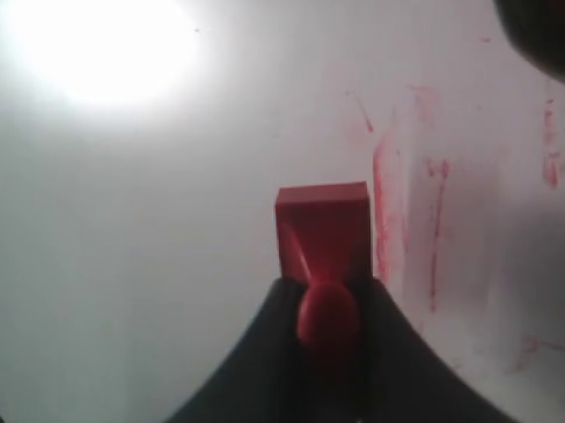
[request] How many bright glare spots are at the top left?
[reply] There is one bright glare spot at the top left.
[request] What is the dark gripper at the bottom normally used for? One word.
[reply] Grasping
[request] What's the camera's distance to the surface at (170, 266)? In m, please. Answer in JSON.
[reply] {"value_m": 0.237}
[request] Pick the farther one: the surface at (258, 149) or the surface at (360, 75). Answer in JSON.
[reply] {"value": "surface at (258, 149)"}
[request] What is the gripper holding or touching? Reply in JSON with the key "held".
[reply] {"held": "red block-like object"}
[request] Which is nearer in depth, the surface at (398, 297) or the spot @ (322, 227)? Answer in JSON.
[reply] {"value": "spot @ (322, 227)"}
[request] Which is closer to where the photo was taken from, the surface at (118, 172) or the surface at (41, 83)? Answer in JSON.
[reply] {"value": "surface at (118, 172)"}
